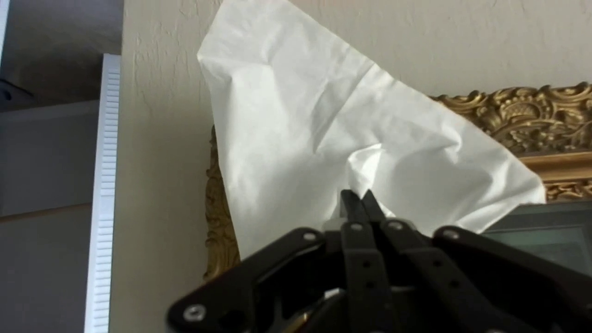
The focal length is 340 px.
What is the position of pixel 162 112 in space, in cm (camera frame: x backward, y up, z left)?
(-27.2, 4.6, 10.9)

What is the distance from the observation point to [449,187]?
167mm

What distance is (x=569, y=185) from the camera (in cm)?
20.3

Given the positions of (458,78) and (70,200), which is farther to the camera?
(70,200)

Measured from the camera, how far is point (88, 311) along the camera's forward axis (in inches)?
60.12

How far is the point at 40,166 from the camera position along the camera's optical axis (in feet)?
6.305

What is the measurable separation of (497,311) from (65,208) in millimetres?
2182

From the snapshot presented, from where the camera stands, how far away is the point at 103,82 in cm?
184.5

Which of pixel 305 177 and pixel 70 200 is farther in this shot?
pixel 70 200

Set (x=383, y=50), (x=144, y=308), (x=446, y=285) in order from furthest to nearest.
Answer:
(x=383, y=50)
(x=144, y=308)
(x=446, y=285)

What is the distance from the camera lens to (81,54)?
1862 mm

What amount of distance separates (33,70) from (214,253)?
2.359 metres

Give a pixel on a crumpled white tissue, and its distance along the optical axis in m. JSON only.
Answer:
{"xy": [287, 115], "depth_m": 0.181}

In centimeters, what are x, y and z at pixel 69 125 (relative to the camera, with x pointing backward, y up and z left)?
(-198.9, 25.8, 134.0)

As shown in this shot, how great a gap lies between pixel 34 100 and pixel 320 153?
8.122 ft

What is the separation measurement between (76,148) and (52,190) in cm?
26.1

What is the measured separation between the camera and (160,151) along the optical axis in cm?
26.4

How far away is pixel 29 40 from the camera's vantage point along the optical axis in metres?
1.707
